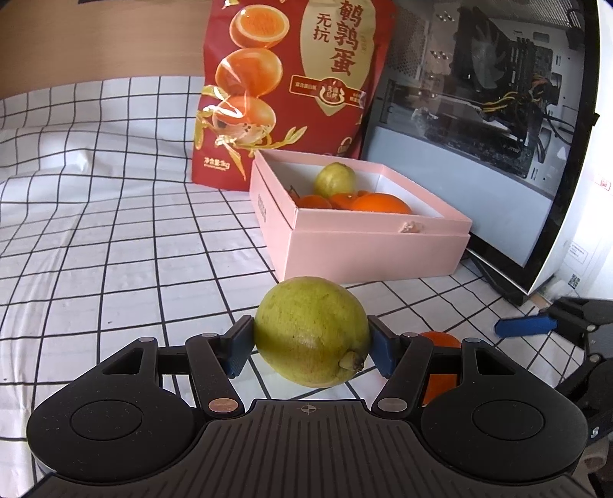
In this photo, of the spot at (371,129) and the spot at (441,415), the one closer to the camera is the spot at (441,415).
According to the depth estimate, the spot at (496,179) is 27 cm from the camera.
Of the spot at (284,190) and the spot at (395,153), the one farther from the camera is the spot at (395,153).
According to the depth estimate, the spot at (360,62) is 34 cm from the camera.
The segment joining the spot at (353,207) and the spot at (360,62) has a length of 25 cm.
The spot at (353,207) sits 26 cm from the camera.
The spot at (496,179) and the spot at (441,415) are 31 cm apart.
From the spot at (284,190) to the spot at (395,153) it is 26 cm.
